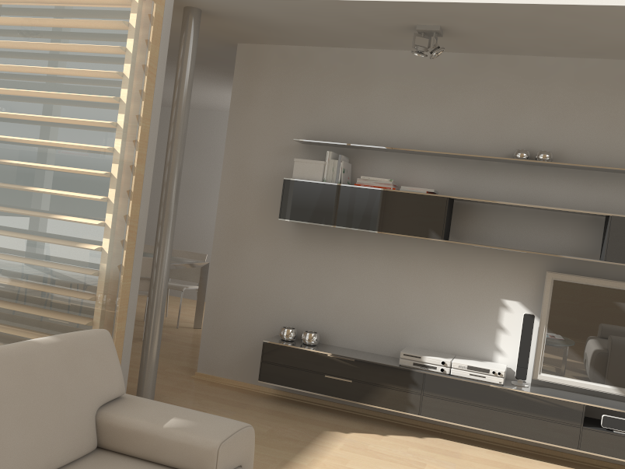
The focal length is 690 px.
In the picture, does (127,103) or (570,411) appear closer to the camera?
(127,103)

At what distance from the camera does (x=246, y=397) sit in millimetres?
5175

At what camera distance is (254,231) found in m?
5.41

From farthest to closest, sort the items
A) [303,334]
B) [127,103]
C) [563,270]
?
[303,334] > [563,270] > [127,103]

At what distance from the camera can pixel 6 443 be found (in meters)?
2.16

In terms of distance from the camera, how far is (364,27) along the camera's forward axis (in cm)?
459

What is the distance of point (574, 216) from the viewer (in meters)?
4.69

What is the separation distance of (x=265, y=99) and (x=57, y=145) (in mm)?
2167

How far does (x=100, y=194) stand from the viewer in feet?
13.0

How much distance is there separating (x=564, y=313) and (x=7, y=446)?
3608 mm

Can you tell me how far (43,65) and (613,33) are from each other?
3.19 meters

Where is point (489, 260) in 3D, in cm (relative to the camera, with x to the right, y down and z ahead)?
(124, 18, 486)

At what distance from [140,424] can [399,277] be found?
281 cm

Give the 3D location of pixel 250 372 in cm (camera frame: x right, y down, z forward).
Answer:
(-48, 108, 541)

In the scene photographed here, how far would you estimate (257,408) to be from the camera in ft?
16.1

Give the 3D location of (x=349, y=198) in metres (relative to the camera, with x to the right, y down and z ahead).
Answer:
(0.26, -0.25, 4.87)

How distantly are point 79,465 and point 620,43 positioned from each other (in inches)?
150

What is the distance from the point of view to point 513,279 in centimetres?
481

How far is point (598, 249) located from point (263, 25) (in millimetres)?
2760

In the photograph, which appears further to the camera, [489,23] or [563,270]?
[563,270]

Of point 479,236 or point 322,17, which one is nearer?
point 322,17

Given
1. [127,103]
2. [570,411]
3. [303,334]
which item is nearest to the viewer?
[127,103]

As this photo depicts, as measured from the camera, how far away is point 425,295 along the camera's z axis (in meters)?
4.99
